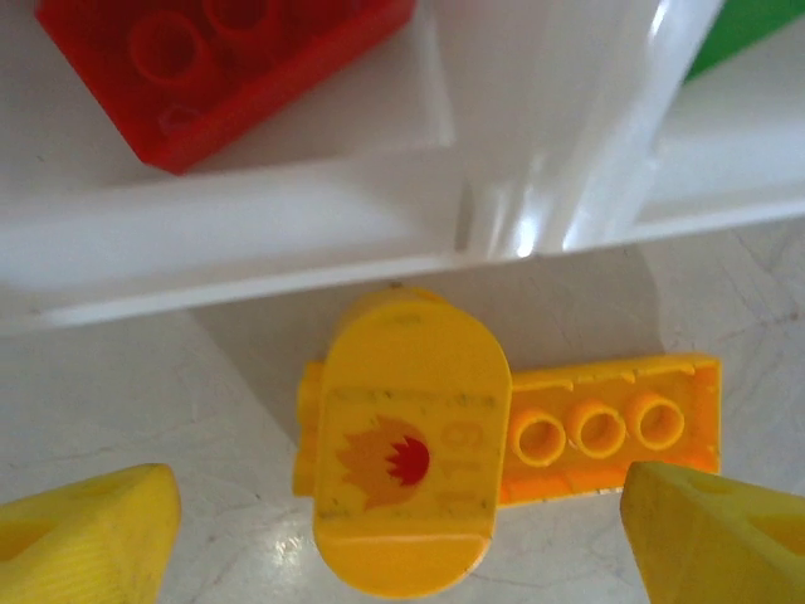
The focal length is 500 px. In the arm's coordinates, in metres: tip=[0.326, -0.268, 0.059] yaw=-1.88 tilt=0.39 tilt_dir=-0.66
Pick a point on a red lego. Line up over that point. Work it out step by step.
Red lego: pixel (227, 63)
Where the gripper would land: (394, 476)
Gap right in the image ~ -0.031 m
Gap up in the image ~ 0.080 m
Image right, in the arm's axes = (cos(yaw), sin(yaw)) = (cos(-1.88), sin(-1.88)) = (-0.304, -0.953)
Image up, in the arm's axes = (-sin(yaw), cos(yaw)) = (0.953, -0.304)
Move = gap right * image right + gap up * image up = -0.031 * (-0.304, -0.953) + 0.080 * (0.953, -0.304) = (0.086, 0.005) m
Goal = tip + move = (0.326, -0.268) + (0.086, 0.005) = (0.412, -0.263) m
Distance to move = sqrt(0.086**2 + 0.005**2) = 0.086 m
Already lined up (within 0.02 m)? 0.086 >= 0.02, so no
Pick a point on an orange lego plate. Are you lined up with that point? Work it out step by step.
Orange lego plate: pixel (604, 428)
Where the gripper would land: (394, 476)
Gap right in the image ~ 0.057 m
Gap up in the image ~ 0.000 m
Image right, in the arm's axes = (cos(yaw), sin(yaw)) = (cos(-1.88), sin(-1.88)) = (-0.304, -0.953)
Image up, in the arm's axes = (-sin(yaw), cos(yaw)) = (0.953, -0.304)
Move = gap right * image right + gap up * image up = 0.057 * (-0.304, -0.953) + 0.000 * (0.953, -0.304) = (-0.017, -0.054) m
Goal = tip + move = (0.326, -0.268) + (-0.017, -0.054) = (0.309, -0.322) m
Distance to move = sqrt((-0.017)**2 + (-0.054)**2) = 0.057 m
Lined up (within 0.02 m)? 0.057 >= 0.02, so no
